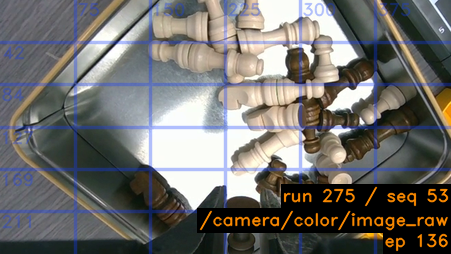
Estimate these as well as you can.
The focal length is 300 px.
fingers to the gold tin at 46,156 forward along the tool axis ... 0.023 meters
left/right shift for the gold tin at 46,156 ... left by 0.108 meters
